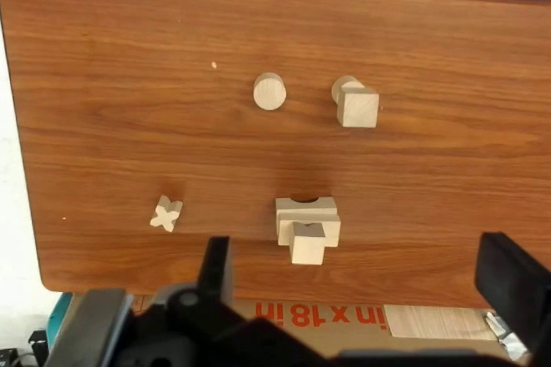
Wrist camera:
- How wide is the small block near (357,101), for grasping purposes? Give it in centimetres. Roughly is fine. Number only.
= 3
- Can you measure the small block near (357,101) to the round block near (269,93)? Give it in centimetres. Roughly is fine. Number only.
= 8
